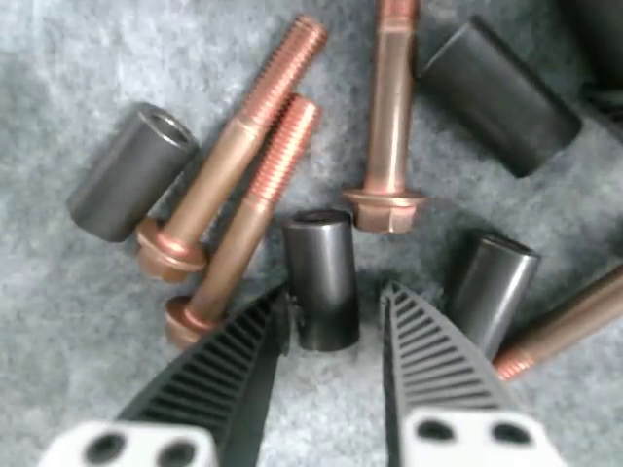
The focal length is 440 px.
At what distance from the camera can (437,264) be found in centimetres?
12.5

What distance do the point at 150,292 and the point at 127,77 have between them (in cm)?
6.4

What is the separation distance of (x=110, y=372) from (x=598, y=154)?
6.23 inches

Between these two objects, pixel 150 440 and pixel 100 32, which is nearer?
pixel 150 440

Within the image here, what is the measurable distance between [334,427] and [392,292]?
0.178 feet

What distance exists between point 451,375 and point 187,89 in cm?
9.9

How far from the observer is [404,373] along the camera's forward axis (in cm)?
9.0

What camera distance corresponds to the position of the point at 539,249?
0.392 feet

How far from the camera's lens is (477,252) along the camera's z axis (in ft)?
0.371

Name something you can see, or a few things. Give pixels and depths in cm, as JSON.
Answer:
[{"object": "black sleeve", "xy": [321, 276], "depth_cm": 11.6}]

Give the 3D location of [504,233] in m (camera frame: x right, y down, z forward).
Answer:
(0.052, 0.000, 0.120)

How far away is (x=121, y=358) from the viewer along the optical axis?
14.5cm

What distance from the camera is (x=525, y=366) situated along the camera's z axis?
0.393ft

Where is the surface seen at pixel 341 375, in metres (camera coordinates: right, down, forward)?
(0.009, 0.045, 0.138)

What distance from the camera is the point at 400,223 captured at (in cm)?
11.3

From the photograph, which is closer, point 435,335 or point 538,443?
point 538,443

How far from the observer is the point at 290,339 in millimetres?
137
